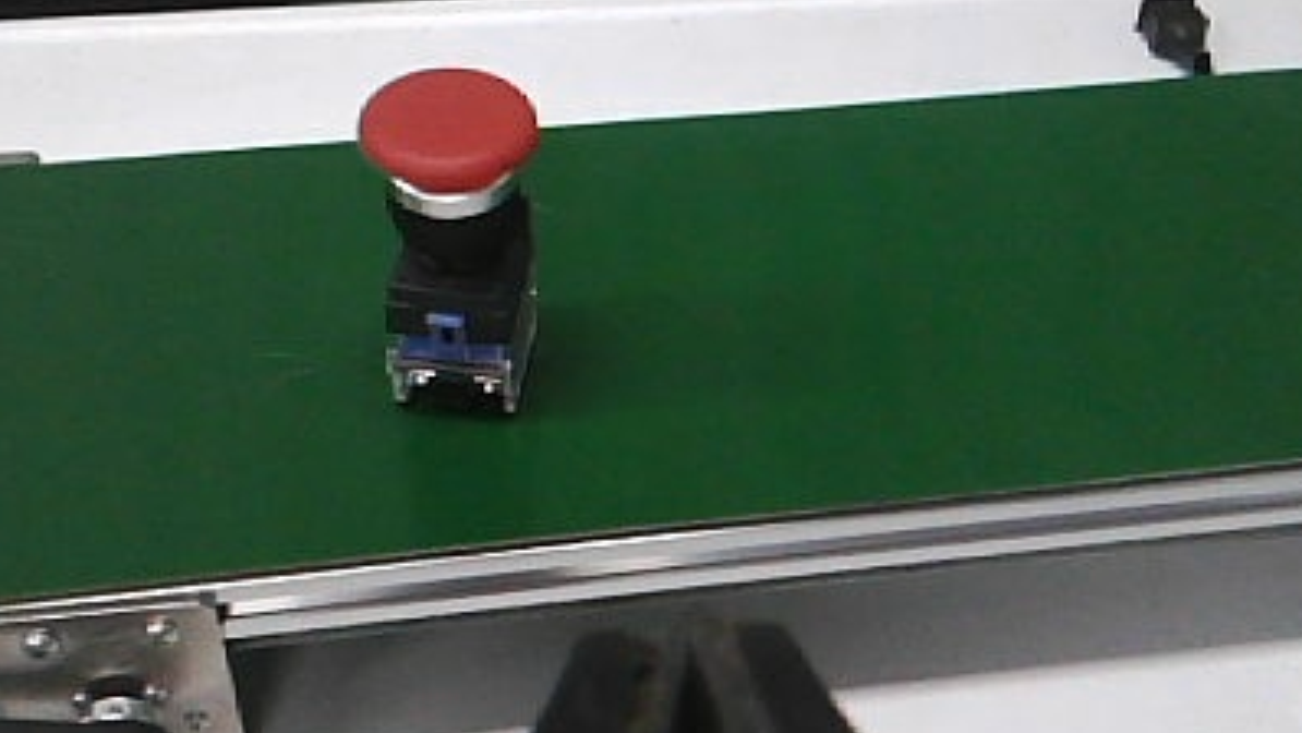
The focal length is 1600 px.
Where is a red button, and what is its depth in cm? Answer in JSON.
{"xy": [443, 129], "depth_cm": 33.3}
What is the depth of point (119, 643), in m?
0.347
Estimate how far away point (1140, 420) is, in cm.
38.3
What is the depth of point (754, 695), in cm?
10.5
